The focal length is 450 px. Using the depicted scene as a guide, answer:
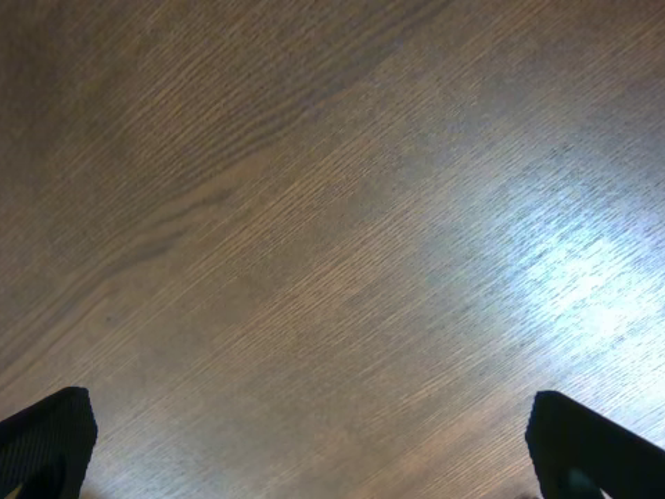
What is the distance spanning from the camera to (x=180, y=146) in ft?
0.83

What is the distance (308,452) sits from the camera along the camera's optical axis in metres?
0.32

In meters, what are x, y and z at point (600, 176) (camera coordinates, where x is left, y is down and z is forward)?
(-0.161, -0.044, 0.277)

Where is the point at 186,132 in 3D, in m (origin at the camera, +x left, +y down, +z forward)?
(0.084, -0.067, 0.253)

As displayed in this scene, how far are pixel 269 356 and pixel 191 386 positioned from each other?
0.06 metres

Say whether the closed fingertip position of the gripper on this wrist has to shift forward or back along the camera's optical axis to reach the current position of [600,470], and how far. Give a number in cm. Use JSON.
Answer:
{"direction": "back", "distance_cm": 2.0}

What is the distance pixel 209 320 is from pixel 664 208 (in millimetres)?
293

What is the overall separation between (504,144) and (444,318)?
0.11m

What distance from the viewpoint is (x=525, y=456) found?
33.3cm

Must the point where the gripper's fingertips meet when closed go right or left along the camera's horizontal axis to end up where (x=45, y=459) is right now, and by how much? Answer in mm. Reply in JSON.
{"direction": "left", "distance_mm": 46}

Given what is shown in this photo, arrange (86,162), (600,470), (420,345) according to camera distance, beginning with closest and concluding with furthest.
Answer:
(600,470), (86,162), (420,345)

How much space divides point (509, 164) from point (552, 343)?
0.415 feet

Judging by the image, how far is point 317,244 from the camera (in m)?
0.28

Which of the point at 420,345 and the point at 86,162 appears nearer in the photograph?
the point at 86,162

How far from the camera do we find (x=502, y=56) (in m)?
0.25

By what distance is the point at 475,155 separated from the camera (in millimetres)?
268

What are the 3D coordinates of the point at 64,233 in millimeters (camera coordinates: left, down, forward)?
(163, -10, 264)

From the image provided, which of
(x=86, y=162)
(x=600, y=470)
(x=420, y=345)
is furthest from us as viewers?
(x=420, y=345)

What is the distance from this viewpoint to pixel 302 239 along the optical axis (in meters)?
0.28

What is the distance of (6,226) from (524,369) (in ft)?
1.13

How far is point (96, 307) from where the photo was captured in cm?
27.9

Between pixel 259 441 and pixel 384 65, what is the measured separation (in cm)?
25.9

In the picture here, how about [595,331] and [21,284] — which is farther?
[595,331]

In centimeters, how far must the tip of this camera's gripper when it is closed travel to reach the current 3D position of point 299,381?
21.7

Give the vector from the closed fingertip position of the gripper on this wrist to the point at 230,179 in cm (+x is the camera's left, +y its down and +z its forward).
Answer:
(5.5, -7.6, 16.7)

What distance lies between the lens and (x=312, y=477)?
1.073ft

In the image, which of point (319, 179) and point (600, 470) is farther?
point (319, 179)
